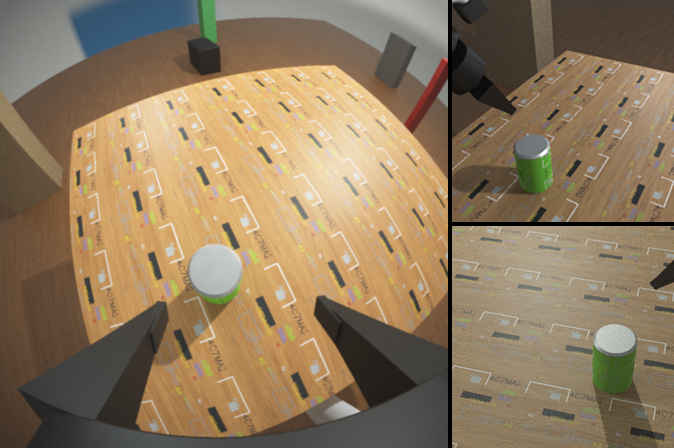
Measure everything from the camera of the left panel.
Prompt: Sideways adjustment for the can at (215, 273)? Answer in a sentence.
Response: My estimate is 19 mm left.

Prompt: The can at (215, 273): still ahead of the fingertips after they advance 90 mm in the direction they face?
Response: Yes

